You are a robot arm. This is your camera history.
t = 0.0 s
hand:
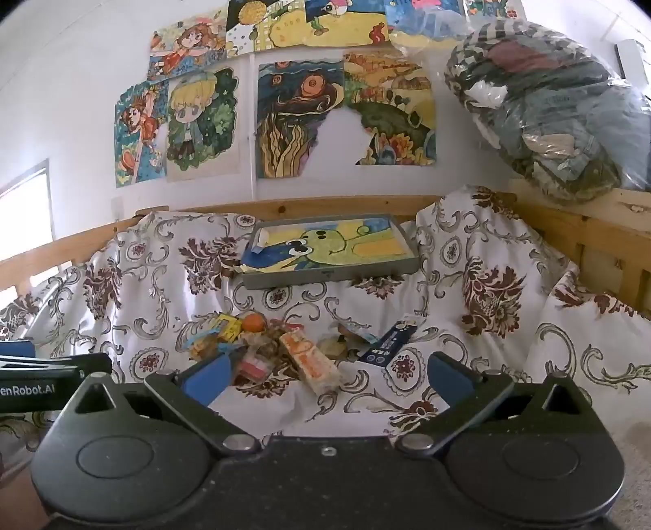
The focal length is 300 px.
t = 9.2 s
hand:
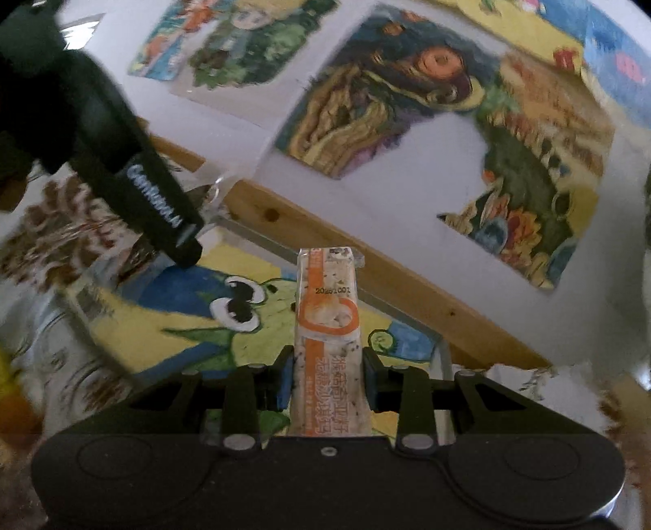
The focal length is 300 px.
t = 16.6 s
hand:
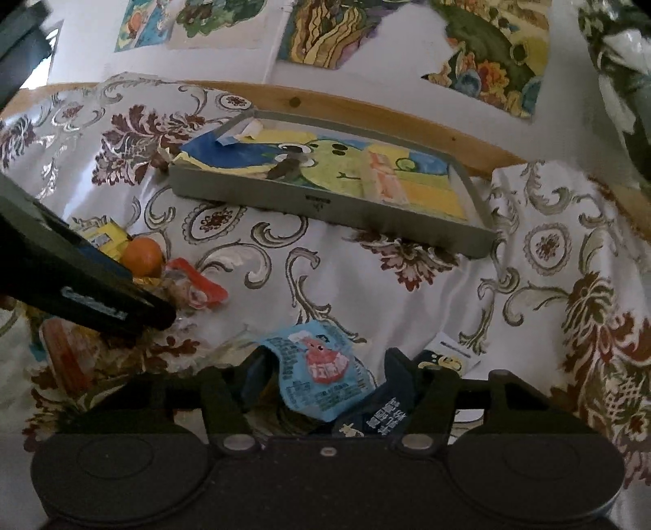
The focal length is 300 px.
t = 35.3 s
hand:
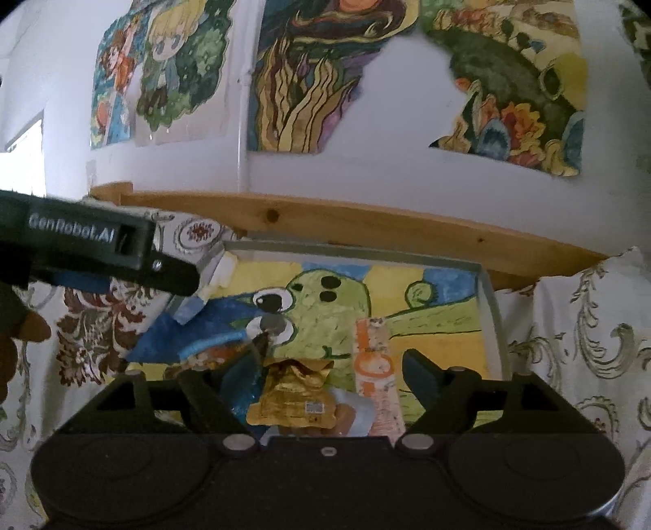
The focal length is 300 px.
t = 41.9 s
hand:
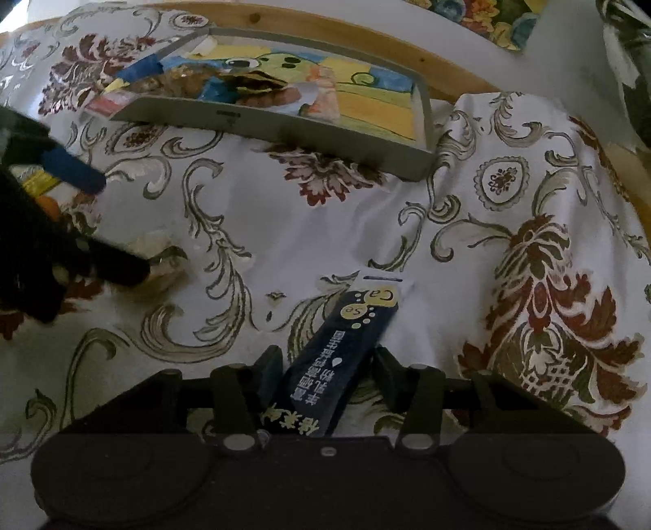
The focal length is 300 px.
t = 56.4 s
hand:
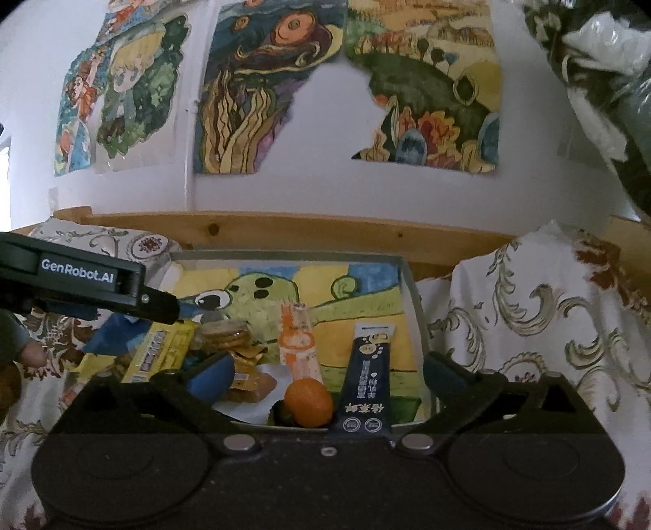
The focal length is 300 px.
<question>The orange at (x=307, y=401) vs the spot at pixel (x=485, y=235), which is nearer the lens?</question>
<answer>orange at (x=307, y=401)</answer>
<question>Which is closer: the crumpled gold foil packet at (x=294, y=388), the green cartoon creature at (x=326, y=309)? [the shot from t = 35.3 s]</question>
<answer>crumpled gold foil packet</answer>
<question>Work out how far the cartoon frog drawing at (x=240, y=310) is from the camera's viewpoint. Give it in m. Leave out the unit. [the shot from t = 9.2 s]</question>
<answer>0.303</answer>
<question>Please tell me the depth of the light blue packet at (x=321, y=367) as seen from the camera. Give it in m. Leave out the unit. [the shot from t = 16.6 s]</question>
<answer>0.166</answer>
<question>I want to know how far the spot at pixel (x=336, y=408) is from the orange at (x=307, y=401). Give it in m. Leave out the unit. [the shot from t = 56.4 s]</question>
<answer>0.028</answer>
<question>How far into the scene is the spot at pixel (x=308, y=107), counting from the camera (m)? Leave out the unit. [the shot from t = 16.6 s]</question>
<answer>0.461</answer>
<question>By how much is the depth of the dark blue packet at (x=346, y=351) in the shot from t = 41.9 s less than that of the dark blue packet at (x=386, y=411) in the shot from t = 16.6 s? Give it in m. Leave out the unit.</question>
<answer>0.024</answer>
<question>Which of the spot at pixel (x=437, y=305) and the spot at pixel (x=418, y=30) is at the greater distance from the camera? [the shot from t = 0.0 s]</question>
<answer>spot at pixel (x=418, y=30)</answer>
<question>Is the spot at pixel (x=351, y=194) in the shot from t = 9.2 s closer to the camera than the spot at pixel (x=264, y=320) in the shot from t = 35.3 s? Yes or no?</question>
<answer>no</answer>
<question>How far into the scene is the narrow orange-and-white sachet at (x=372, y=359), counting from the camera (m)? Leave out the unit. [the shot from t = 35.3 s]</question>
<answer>0.246</answer>
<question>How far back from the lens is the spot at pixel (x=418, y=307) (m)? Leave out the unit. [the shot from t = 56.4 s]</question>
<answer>0.309</answer>
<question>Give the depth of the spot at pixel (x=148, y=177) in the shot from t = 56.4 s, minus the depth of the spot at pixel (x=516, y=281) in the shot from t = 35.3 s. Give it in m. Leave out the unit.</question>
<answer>0.169</answer>
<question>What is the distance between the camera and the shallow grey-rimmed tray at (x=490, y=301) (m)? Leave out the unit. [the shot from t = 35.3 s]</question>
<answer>0.295</answer>
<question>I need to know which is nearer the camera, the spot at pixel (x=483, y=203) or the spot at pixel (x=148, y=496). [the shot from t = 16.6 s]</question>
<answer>spot at pixel (x=148, y=496)</answer>
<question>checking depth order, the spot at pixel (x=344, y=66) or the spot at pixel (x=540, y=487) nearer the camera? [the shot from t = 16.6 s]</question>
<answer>spot at pixel (x=540, y=487)</answer>
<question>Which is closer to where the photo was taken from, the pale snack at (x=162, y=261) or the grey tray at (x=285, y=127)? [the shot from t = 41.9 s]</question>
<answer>pale snack</answer>
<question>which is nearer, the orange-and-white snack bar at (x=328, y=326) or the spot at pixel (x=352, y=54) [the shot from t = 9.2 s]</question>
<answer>orange-and-white snack bar at (x=328, y=326)</answer>
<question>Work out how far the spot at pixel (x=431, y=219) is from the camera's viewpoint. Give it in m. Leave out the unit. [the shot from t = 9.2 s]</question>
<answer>0.429</answer>
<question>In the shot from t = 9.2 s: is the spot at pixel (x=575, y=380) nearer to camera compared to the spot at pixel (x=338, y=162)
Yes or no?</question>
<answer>yes</answer>
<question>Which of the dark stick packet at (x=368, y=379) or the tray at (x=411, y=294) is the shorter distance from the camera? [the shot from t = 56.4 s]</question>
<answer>dark stick packet</answer>
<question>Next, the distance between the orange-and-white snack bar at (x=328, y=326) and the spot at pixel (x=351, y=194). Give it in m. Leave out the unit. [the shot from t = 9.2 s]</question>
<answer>0.348</answer>
